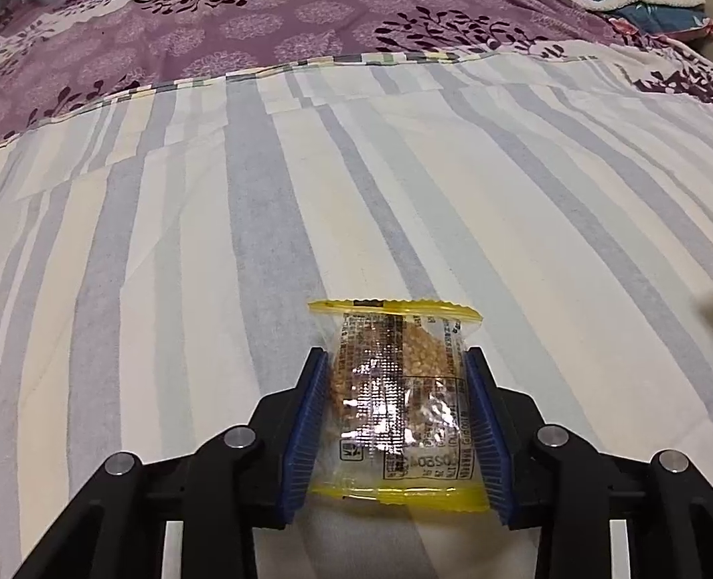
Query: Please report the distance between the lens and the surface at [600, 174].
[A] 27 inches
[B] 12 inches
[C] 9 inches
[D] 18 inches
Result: C
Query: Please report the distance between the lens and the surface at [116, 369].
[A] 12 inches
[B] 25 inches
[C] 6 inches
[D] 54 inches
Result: C
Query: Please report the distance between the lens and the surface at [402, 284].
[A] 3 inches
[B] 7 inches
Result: B
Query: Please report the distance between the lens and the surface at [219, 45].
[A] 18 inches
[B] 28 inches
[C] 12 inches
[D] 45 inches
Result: A
